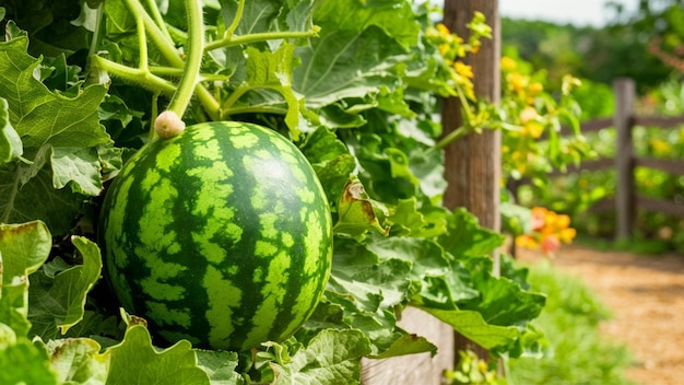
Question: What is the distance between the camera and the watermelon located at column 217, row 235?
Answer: 1.23 m

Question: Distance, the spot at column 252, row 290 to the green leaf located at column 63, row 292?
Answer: 0.19 m

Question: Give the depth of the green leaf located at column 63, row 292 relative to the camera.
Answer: 1.22 m

